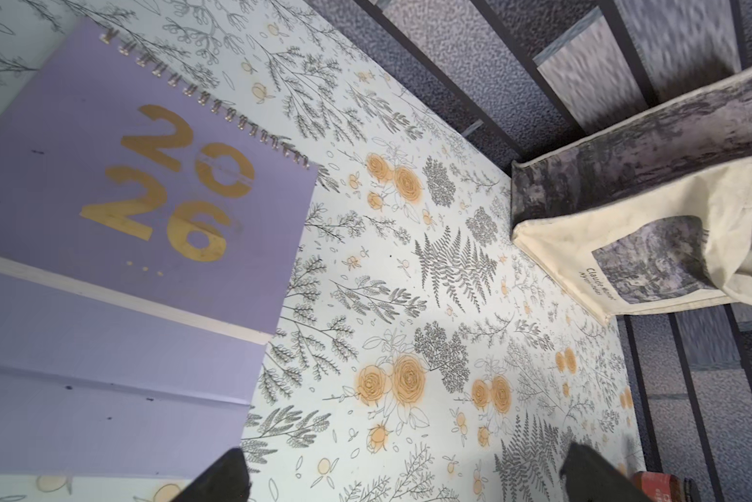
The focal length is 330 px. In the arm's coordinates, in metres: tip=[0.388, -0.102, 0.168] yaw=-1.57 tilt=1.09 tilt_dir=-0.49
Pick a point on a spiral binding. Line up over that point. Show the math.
Spiral binding: pixel (146, 59)
Spot straight below the gripper: (239, 446)
Error right in the picture ≈ -0.104 m
Error up in the picture ≈ 0.207 m
Picture right, in the arm's axes = (cos(yaw), sin(yaw)) = (cos(-1.57), sin(-1.57)) = (0.001, -1.000)
Picture up, in the arm's axes = (-sin(yaw), cos(yaw)) = (1.000, 0.001)
Move = error right × picture right + error up × picture up = -0.104 × (0.001, -1.000) + 0.207 × (1.000, 0.001) = (0.207, 0.104) m
Target = tip + move = (0.388, -0.102) + (0.207, 0.104) = (0.595, 0.002) m
Distance to move = √(0.207² + 0.104²) = 0.232 m
Lined up to begin with (within 0.02 m)? 0.232 ≥ 0.02, so no
